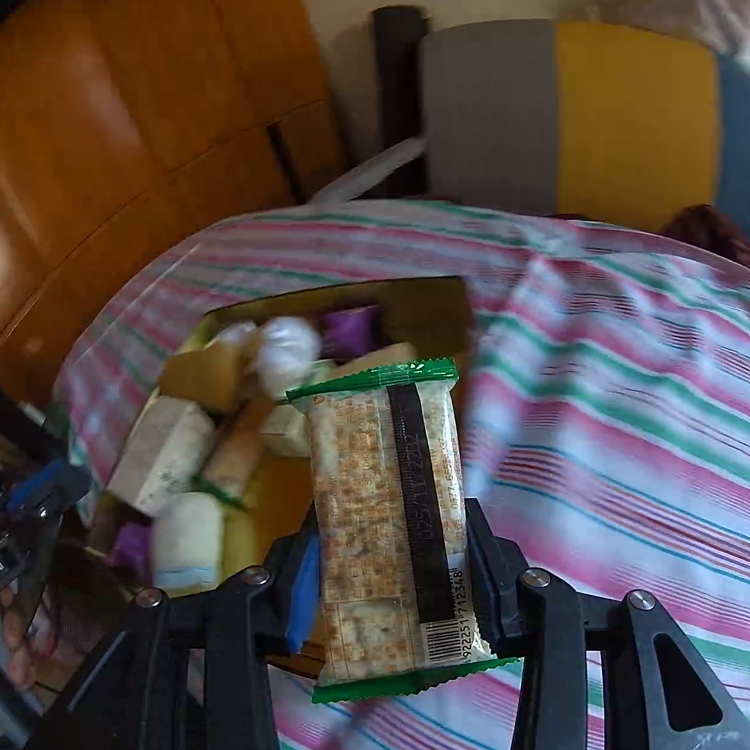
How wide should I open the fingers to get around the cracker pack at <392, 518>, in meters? Around 0.044 meters across.
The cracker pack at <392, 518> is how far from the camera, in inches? That's 4.1 inches.
